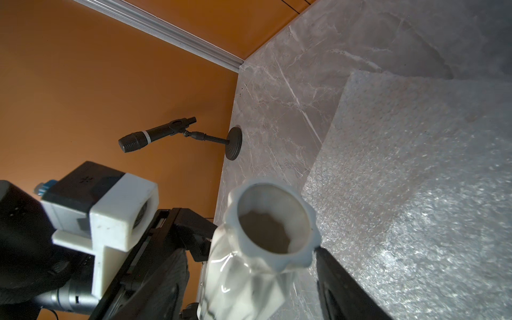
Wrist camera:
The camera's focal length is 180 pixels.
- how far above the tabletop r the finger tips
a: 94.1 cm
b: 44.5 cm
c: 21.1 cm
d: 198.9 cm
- c
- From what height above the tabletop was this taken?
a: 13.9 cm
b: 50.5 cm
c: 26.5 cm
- c
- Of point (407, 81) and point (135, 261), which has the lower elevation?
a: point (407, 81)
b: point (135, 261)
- a
